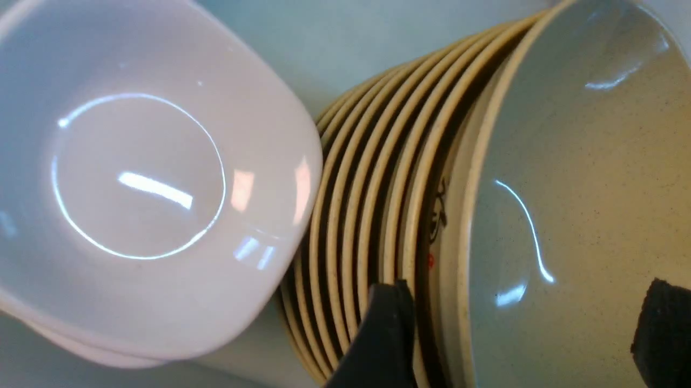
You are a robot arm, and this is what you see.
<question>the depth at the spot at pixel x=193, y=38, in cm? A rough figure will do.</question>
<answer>~18 cm</answer>
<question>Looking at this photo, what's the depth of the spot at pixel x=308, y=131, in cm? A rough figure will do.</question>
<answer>~19 cm</answer>
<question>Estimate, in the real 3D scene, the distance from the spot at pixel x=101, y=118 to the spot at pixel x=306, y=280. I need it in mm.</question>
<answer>~99 mm</answer>
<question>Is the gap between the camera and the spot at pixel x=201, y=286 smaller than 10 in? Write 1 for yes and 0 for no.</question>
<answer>1</answer>
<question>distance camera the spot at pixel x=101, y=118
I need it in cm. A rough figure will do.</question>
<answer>~18 cm</answer>
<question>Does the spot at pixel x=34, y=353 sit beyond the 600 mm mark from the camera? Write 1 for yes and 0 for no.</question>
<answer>0</answer>
